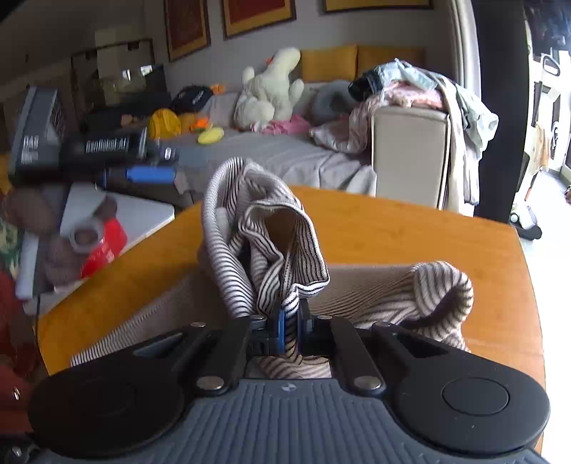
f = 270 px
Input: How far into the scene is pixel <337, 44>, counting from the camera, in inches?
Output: 52.6in.
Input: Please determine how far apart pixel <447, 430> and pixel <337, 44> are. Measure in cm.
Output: 186.4cm.
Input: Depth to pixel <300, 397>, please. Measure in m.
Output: 0.052m.
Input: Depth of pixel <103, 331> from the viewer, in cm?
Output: 25.2cm.
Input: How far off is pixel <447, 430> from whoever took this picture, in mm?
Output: 37mm.
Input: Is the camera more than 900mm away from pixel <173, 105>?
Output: Yep.
